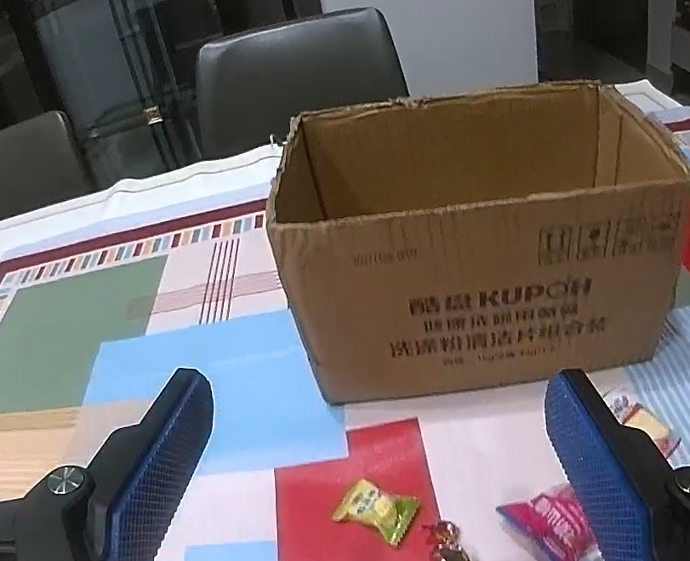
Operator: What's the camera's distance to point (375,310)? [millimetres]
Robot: 287 millimetres
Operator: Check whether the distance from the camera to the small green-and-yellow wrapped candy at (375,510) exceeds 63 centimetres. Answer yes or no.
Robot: no
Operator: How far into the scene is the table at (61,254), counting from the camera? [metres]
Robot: 0.600 metres
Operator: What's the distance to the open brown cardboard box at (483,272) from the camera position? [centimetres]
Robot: 26.5 centimetres
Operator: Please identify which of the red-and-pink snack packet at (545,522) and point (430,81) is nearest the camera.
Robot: the red-and-pink snack packet at (545,522)
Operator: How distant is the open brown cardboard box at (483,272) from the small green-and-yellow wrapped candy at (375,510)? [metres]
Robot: 0.146 metres
